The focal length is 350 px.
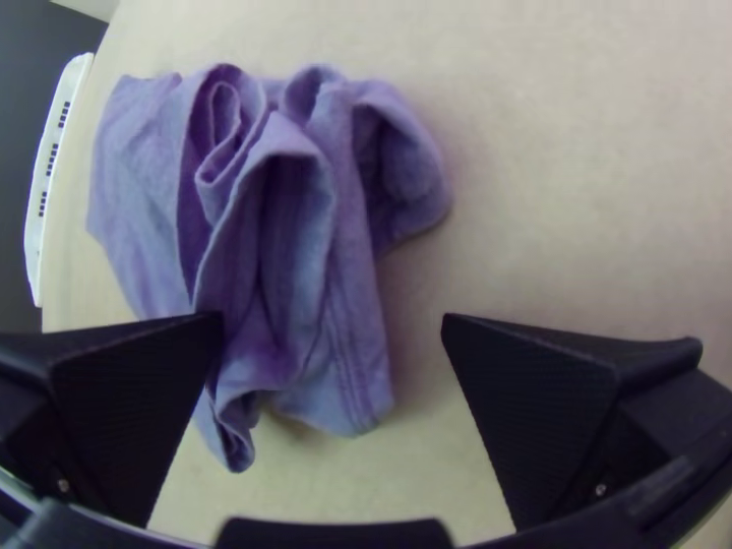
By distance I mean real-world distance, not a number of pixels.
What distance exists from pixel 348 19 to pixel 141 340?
179 millimetres

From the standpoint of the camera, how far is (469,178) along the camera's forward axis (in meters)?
0.128

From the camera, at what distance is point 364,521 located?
0.494ft

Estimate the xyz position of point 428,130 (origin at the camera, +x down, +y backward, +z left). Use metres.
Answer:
(-0.059, -0.135, -0.027)

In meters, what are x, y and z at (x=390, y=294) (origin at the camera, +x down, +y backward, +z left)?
(0.008, -0.144, -0.010)

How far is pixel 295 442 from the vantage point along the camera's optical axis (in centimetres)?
16.9

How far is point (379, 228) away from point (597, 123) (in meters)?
0.098

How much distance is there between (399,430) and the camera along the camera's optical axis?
142mm

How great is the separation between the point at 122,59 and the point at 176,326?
17.87 inches

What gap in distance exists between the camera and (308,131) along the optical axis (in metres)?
0.090

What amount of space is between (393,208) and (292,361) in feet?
0.222

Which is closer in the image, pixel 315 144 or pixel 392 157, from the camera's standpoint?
pixel 315 144

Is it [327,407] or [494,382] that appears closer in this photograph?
[494,382]

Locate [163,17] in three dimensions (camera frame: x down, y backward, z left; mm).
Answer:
(-278, -256, 220)

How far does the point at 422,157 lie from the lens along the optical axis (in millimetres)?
105

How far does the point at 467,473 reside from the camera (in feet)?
0.418

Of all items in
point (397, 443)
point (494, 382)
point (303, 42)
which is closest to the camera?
point (494, 382)

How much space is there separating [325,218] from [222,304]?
0.044 metres

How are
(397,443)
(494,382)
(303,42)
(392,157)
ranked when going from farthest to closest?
1. (303,42)
2. (397,443)
3. (392,157)
4. (494,382)

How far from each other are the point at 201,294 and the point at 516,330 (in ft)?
0.284

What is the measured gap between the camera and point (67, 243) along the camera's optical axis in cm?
37.1

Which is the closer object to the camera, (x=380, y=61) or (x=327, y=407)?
(x=327, y=407)

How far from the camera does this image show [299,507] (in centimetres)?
17.0
